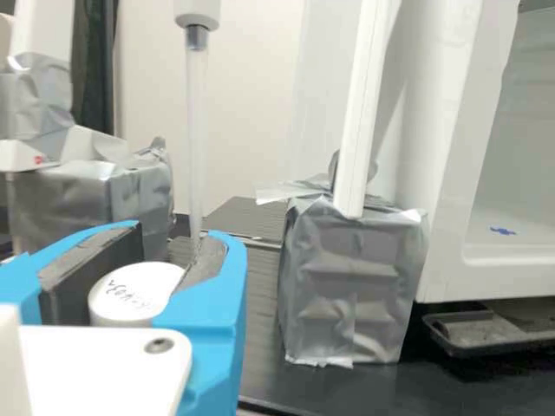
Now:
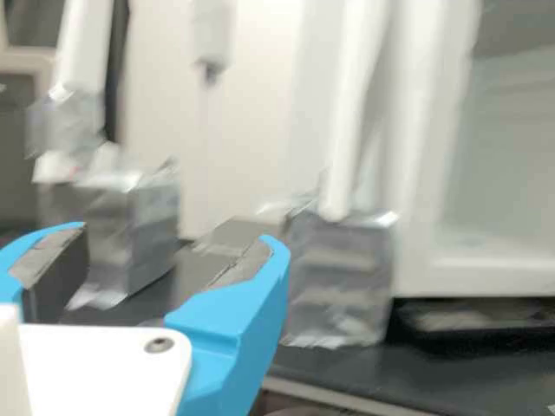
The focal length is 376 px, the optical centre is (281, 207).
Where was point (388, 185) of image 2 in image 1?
[412, 171]
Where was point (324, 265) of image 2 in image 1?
[335, 271]
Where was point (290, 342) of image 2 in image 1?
[296, 360]
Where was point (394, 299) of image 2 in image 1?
[417, 307]
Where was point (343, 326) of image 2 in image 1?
[358, 342]
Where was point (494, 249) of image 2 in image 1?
[533, 242]
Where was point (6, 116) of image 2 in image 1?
out of view
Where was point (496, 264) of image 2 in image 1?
[539, 264]
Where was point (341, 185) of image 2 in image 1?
[356, 174]
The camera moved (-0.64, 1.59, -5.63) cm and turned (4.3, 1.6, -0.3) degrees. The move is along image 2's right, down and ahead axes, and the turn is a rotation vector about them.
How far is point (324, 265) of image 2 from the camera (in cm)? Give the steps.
In image 1: (335, 271)
Lens distortion: small
With the camera's turn undone = (335, 271) rotated by (-4.3, -1.6, 0.3) degrees = (325, 300)
Shift in y = 300 − 265 = 35 px
Pixels from centre = 300 − 207 = 93 px
Depth = (focal length × move down − pixels from centre × move ahead) ÷ shift = (376 × 1.59 − 93 × (-5.63)) ÷ 35 = (597.84 − (-523.59)) ÷ 35 = 1121.43 ÷ 35 = 32.0 cm
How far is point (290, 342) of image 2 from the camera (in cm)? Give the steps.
In image 1: (296, 360)
Lens distortion: small
With the camera's turn undone = (296, 360) rotated by (-4.3, -1.6, 0.3) degrees = (285, 394)
Shift in y = 394 − 342 = 52 px
Pixels from centre = 394 − 207 = 187 px
Depth = (focal length × move down − pixels from centre × move ahead) ÷ shift = (376 × 1.59 − 187 × (-5.63)) ÷ 52 = (597.84 − (-1052.81)) ÷ 52 = 1650.65 ÷ 52 = 31.7 cm
